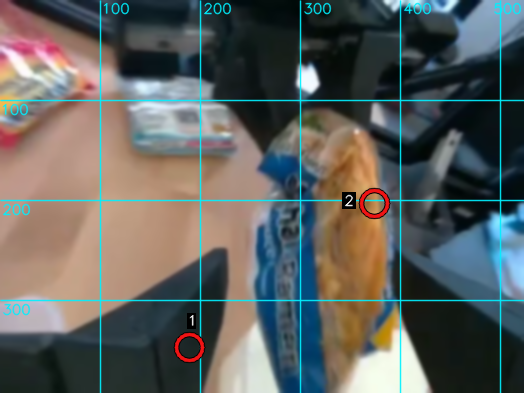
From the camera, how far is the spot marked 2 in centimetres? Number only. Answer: 13.1
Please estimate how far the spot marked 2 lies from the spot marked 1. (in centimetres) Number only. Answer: 8.6
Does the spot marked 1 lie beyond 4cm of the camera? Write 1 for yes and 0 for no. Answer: 1
